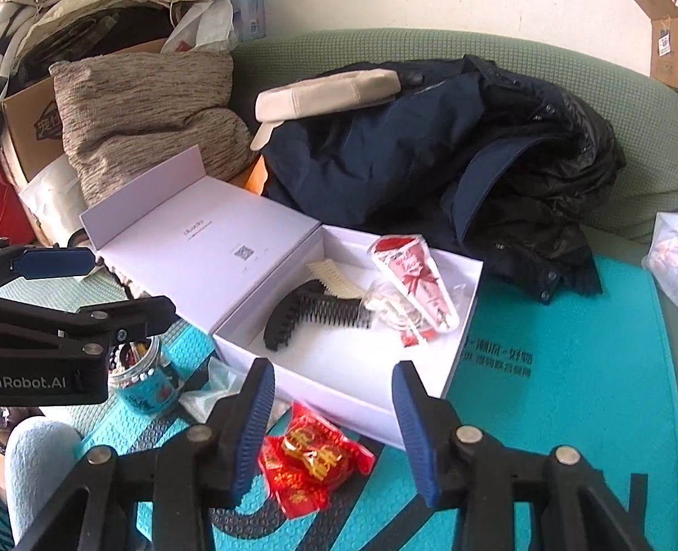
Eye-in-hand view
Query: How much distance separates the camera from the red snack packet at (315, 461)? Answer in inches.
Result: 10 inches.
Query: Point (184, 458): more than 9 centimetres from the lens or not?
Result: No.
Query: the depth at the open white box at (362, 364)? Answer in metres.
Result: 0.35 metres.
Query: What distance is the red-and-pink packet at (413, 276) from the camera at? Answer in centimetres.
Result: 38 centimetres.
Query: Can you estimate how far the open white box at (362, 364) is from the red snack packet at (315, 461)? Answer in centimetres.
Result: 13 centimetres.
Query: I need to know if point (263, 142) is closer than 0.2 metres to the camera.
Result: No.
